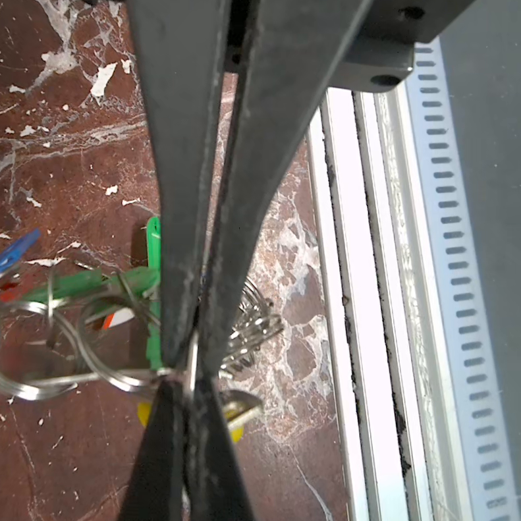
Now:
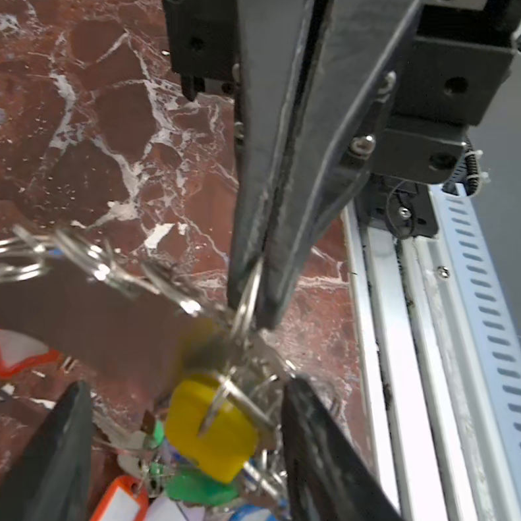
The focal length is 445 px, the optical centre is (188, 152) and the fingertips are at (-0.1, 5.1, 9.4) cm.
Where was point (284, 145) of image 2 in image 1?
[205, 219]
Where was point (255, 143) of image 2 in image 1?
[170, 213]
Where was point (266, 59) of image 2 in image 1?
[174, 98]
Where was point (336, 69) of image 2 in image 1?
[266, 109]
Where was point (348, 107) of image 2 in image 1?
[282, 160]
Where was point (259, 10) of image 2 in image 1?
[157, 20]
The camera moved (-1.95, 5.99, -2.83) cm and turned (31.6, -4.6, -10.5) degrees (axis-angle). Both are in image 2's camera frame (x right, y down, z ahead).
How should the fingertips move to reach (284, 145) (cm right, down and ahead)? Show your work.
Match in image 1: (205, 219)
Lens distortion: small
With the camera's turn undone = (205, 219) rotated by (-31.6, 4.6, 10.5) degrees = (208, 534)
Disparity in y = 534 - 145 = 389 px
Pixels from centre = 534 - 152 = 382 px
Depth = (focal length * move down - pixels from centre * move ahead) / disparity = (445 * 5.99 - 382 * (-2.83)) / 389 = (2665.55 - (-1081.06)) / 389 = 3746.61 / 389 = 9.6 cm
Right of the camera = (x - centre x) * depth / focal length = (284 - 188) * 9.6 / 445 = 2.1 cm
Down from the camera = (y - centre y) * depth / focal length = (145 - 152) * 9.6 / 445 = -0.2 cm
Offset = (right, down, depth) - fingertips = (2.1, -0.2, 9.6) - (-0.1, 5.1, 9.4) = (2.2, -5.3, 0.2) cm
Is that point where the fingertips would close? no
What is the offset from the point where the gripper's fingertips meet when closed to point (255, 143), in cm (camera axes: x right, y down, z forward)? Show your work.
Match in image 1: (170, 213)
Lens distortion: small
With the camera's turn undone = (170, 213) rotated by (-31.6, 4.6, 10.5) degrees = (165, 513)
Disparity in y = 513 - 143 = 370 px
Pixels from centre = 513 - 152 = 361 px
Depth = (focal length * move down - pixels from centre * move ahead) / disparity = (445 * 5.99 - 361 * (-2.83)) / 370 = (2665.55 - (-1021.63)) / 370 = 3687.18 / 370 = 10.0 cm
Right of the camera = (x - centre x) * depth / focal length = (255 - 188) * 10.0 / 445 = 1.5 cm
Down from the camera = (y - centre y) * depth / focal length = (143 - 152) * 10.0 / 445 = -0.2 cm
Offset = (right, down, depth) - fingertips = (1.5, -0.2, 10.0) - (-0.1, 5.1, 9.4) = (1.6, -5.3, 0.6) cm
Is that point where the fingertips would close? no
